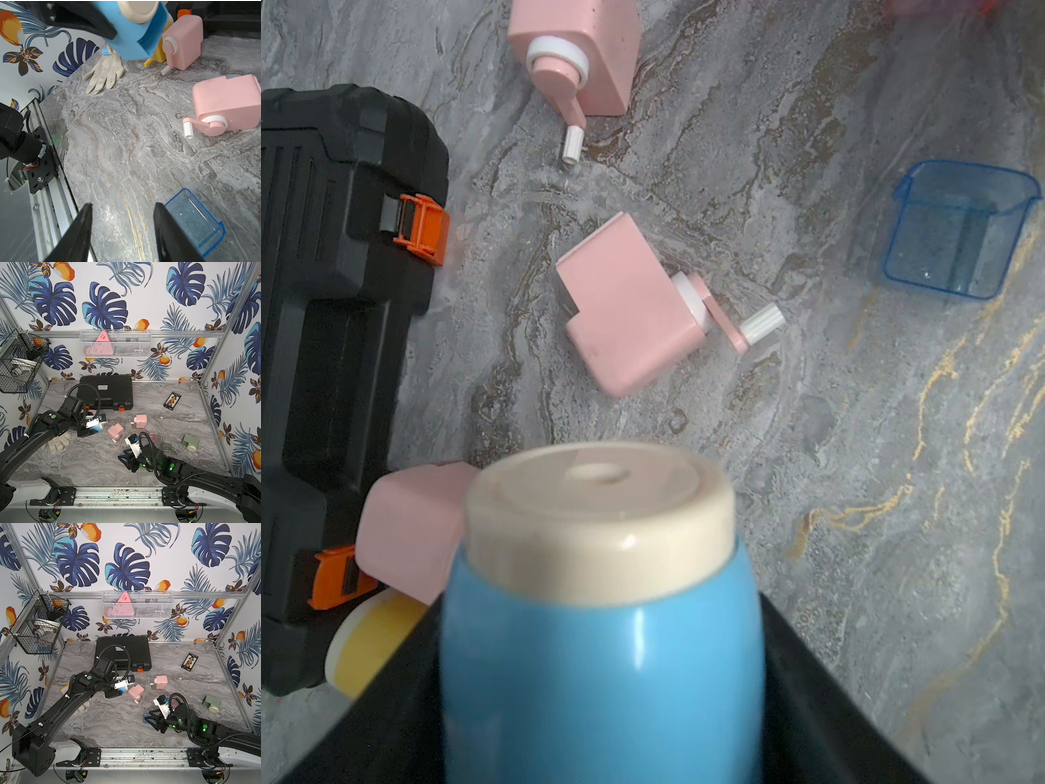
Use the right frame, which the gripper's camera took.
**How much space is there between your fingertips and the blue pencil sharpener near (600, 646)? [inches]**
1.6 inches.

